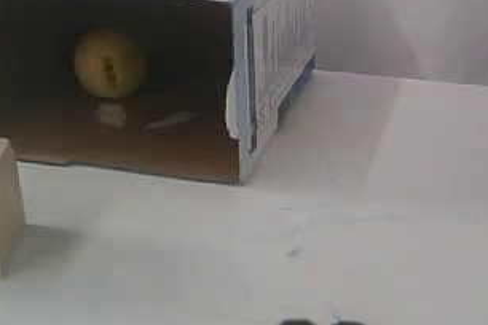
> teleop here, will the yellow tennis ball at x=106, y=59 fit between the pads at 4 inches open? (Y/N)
Y
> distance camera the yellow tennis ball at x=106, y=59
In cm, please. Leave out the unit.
65.3
